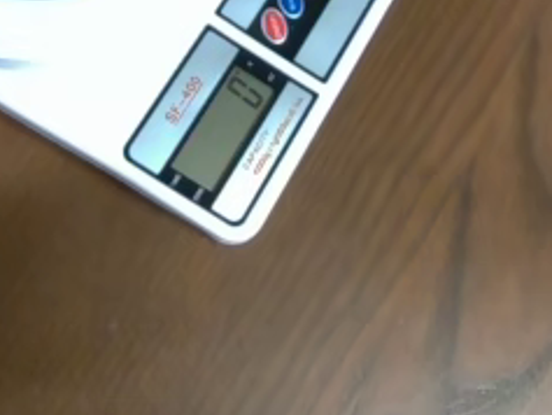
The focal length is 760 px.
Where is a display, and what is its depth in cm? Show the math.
Pixel: (220, 134)
Opposite edges: (191, 178), (255, 78)
Size in the image = √((255 - 191)² + (178 - 78)²) = 119 px
Actual size ≈ 5.0 cm
Depth = focal length × actual size / size in the image = 760 × 5.0 / 119 = 31.9 cm
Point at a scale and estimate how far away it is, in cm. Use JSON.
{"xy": [173, 68], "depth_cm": 31.1}
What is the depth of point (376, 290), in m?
0.314
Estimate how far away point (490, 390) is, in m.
0.306
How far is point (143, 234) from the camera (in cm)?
31.0
